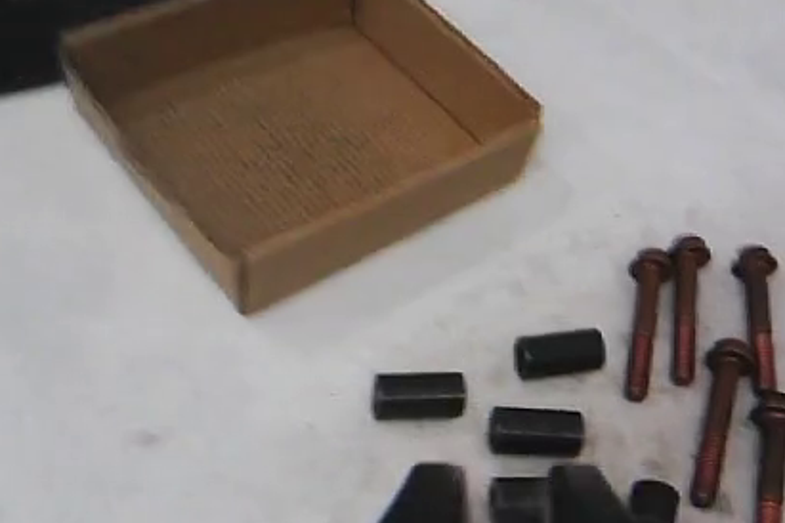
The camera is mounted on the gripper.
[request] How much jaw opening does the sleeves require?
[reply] 1.7 cm
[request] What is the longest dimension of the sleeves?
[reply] 3.5 cm
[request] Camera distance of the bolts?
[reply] 37.4 cm
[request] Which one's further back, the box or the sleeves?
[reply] The box
